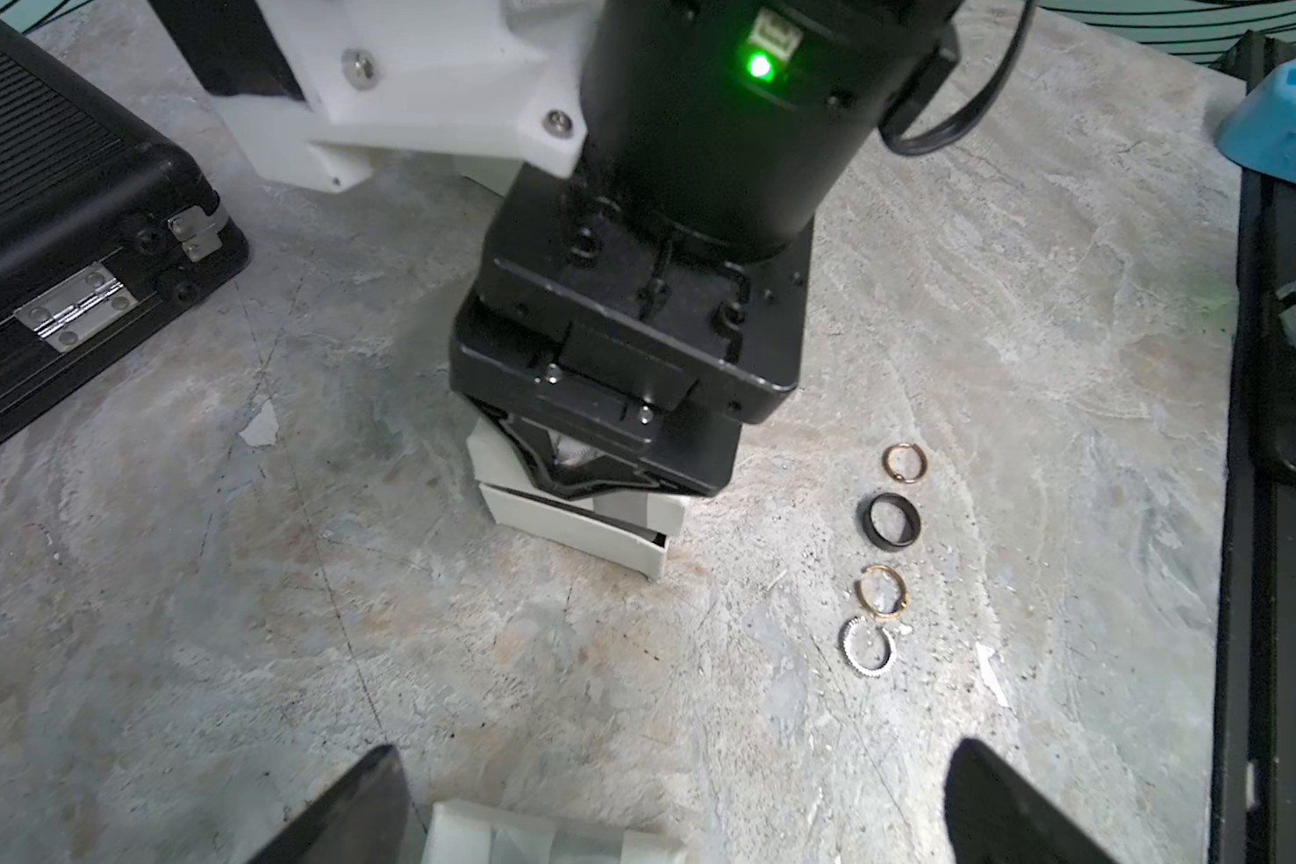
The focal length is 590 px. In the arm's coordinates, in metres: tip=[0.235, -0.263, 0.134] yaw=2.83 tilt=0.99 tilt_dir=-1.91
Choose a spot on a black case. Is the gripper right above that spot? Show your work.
Black case: pixel (41, 232)
Going straight down, the gripper lands at: (659, 774)
Gap right in the image ≈ -0.235 m
Gap up in the image ≈ 0.165 m
Image right, in the arm's axes = (cos(yaw), sin(yaw)) = (cos(2.83), sin(2.83)) = (-0.952, 0.307)
Image up, in the arm's axes = (-sin(yaw), cos(yaw)) = (-0.307, -0.952)
Move = gap right · image right + gap up · image up = -0.235 · (-0.952, 0.307) + 0.165 · (-0.307, -0.952) = (0.173, -0.229) m
Target = tip + move = (0.235, -0.263) + (0.173, -0.229) = (0.408, -0.492) m
Distance to move = √(0.173² + (-0.229)²) = 0.287 m
Lined up (within 0.02 m)? 0.287 ≥ 0.02, so no
